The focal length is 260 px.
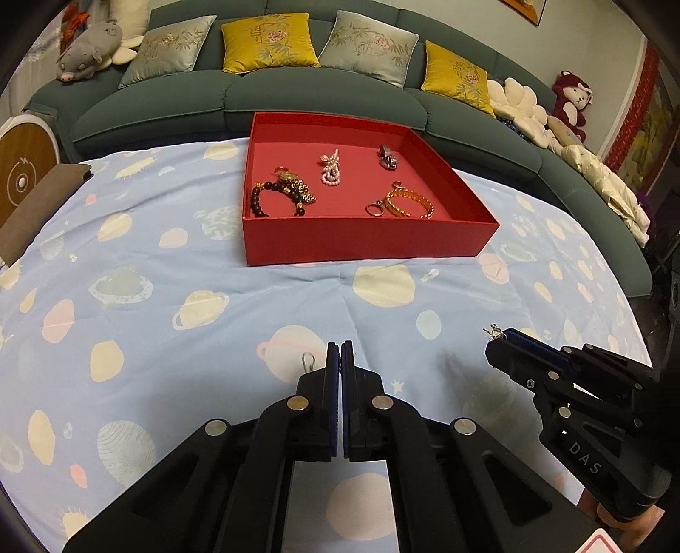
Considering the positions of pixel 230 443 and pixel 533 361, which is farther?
pixel 533 361

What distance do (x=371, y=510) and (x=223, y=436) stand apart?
117 mm

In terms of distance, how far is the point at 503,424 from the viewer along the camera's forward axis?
6.25 inches

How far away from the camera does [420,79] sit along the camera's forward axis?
101.3 cm

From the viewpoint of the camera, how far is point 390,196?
0.975 feet

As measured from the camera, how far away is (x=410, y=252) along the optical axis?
0.768 ft

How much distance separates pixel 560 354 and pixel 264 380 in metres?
0.18

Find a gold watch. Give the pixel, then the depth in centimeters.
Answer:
[297,184], 26.3 centimeters

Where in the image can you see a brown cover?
(38, 204)

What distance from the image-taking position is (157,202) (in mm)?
226

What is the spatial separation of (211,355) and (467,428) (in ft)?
0.50

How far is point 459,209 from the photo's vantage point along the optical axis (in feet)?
0.94

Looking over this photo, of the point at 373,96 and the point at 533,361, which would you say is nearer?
the point at 533,361

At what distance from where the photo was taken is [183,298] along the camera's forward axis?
0.17 metres

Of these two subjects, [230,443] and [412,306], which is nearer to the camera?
[230,443]

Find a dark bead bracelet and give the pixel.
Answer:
(259, 200)

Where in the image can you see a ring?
(374, 209)

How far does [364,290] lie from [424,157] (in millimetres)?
249

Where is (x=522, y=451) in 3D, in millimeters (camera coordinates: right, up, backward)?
(148, -135, -145)

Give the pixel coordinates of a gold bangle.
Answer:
(410, 204)

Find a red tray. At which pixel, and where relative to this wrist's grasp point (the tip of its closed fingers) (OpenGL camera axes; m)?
(366, 238), offset (0.020, 0.072, -0.074)

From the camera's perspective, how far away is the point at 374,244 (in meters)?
0.21

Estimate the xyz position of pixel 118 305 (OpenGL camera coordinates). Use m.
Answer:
(-0.177, -0.016, -0.154)
